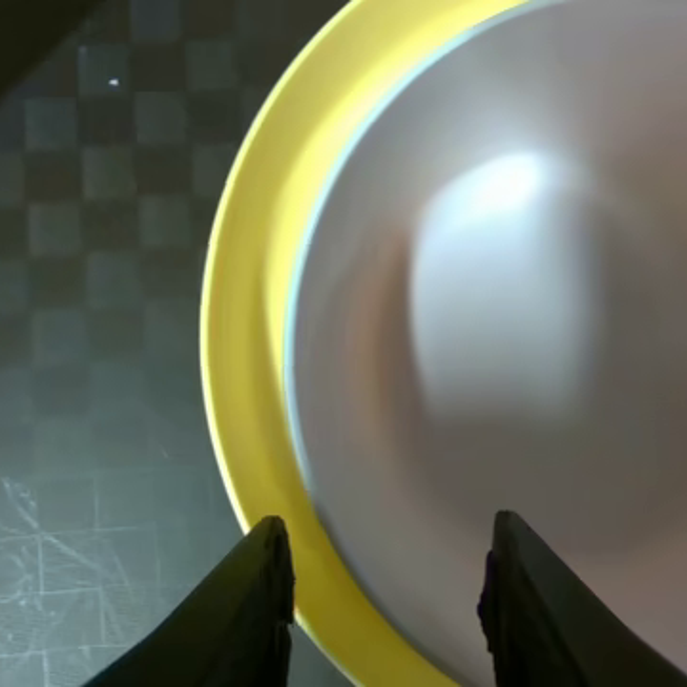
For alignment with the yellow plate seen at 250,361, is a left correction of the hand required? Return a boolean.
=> true
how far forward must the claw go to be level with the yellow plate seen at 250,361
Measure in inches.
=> 1.5
